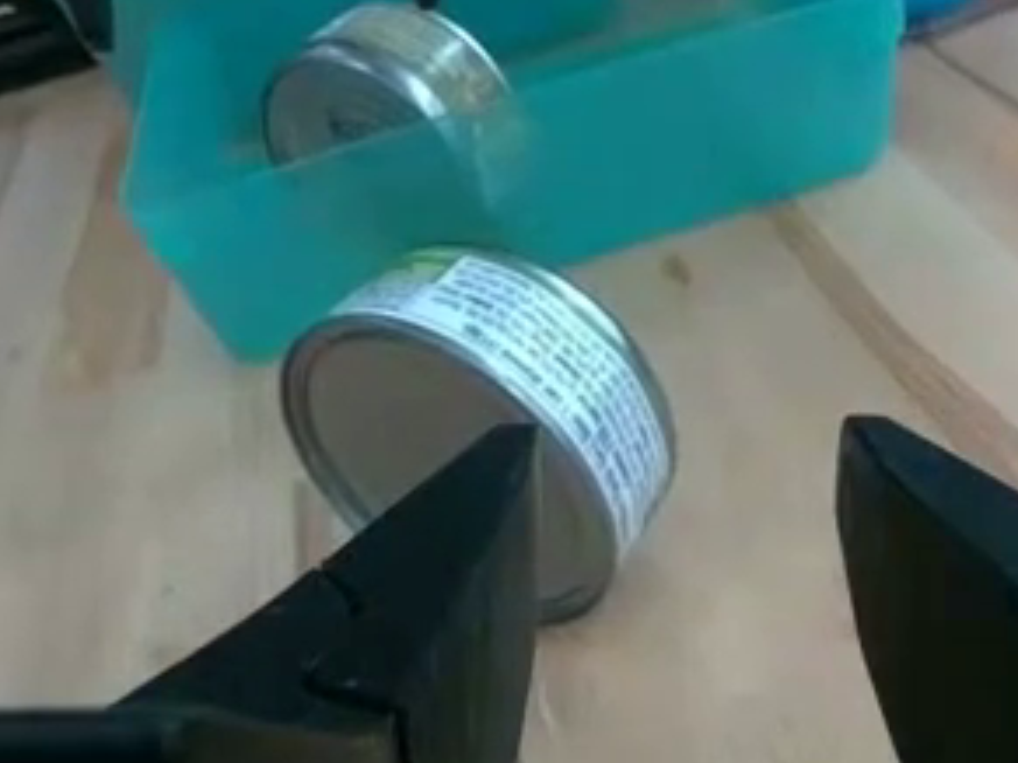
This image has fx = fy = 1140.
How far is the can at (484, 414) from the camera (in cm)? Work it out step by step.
Actual size: about 8.1 cm
Opposite edges: (313, 329), (660, 503)
Size in pixels = sqrt((660 - 313)^2 + (503 - 329)^2) = 388 px
Distance = focal length * actual size / size in pixels = 1140 * 8.1 / 388 = 23.8 cm
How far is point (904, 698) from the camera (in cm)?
8.9
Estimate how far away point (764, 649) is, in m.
0.24
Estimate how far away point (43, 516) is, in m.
0.33
